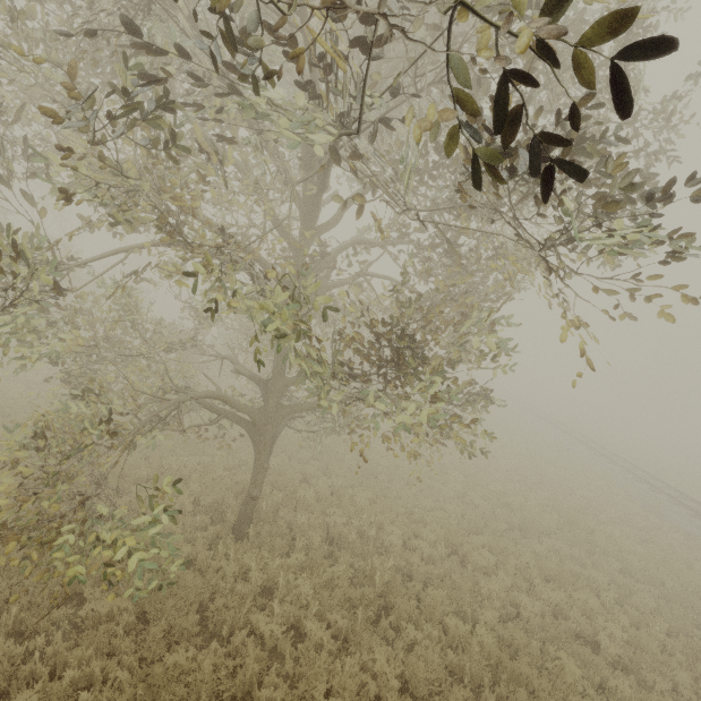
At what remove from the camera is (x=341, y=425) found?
11.8 meters

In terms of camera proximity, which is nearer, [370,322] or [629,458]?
[370,322]

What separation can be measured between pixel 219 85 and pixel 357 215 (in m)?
3.08

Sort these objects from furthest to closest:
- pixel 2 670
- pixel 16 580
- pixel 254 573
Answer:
pixel 254 573
pixel 16 580
pixel 2 670

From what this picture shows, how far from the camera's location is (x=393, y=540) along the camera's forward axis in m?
9.99

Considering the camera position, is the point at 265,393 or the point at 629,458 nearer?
the point at 265,393

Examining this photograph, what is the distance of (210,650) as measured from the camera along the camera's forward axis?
6.30 m

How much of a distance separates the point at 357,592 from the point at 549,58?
9.32 metres

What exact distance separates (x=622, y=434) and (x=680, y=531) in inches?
1039

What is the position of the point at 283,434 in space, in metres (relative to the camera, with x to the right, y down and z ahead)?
(-2.94, 3.68, 15.98)

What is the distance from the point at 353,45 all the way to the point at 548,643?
10622 millimetres

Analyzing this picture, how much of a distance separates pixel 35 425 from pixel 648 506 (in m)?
23.8

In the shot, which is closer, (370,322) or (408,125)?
(408,125)

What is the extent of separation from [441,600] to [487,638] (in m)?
1.17

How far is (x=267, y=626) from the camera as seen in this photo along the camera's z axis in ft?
21.8

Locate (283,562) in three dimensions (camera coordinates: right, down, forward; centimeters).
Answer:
(-152, 482, 832)

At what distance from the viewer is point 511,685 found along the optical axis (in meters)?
6.52

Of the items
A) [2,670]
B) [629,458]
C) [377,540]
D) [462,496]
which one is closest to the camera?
[2,670]

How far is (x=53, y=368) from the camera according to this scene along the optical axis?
17.5m

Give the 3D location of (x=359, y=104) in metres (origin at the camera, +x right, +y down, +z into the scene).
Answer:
(0.06, -1.72, 2.51)

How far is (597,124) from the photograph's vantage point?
11.2ft

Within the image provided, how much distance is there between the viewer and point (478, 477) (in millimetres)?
16321
